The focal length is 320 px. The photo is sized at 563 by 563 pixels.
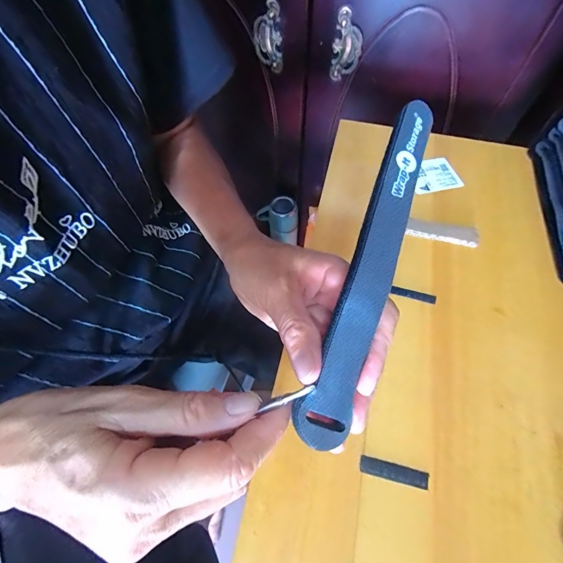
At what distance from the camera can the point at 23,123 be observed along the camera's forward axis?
0.168 m

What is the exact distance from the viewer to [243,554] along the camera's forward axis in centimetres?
20.1

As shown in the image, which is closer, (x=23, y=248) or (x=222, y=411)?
(x=222, y=411)

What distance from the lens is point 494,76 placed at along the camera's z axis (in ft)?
1.474

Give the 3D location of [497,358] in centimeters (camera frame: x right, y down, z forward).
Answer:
(18.2, 6.5, 26.6)

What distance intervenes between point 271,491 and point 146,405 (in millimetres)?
127

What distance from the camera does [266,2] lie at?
0.430 m

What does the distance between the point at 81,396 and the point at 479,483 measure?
0.255m

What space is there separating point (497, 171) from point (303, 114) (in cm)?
33.3

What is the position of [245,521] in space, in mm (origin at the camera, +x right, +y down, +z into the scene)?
(-24, 159, 210)

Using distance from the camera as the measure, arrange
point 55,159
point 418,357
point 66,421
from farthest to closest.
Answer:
point 418,357 > point 55,159 > point 66,421

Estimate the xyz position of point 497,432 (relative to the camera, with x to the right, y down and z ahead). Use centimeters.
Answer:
(16.2, 11.3, 23.6)

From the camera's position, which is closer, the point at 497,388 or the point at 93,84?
the point at 93,84

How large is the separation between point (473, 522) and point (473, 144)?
1.337 feet

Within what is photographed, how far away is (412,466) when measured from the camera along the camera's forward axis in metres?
0.225

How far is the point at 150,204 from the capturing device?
288 mm

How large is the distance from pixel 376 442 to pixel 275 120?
1.763 ft

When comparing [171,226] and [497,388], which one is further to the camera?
[171,226]

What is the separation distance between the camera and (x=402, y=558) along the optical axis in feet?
0.651

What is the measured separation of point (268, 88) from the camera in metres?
0.529

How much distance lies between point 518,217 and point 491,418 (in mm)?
225

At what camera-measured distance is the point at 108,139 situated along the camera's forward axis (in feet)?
0.690

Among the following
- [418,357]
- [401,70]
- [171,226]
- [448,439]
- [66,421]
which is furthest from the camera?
[401,70]
